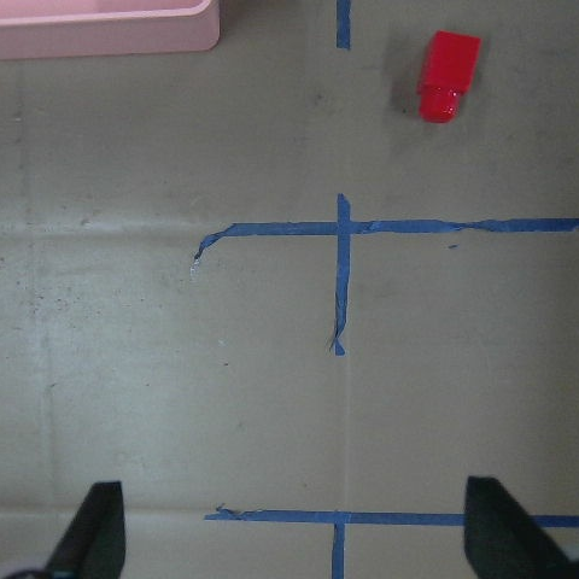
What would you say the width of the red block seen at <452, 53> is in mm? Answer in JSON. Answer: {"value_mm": 34}
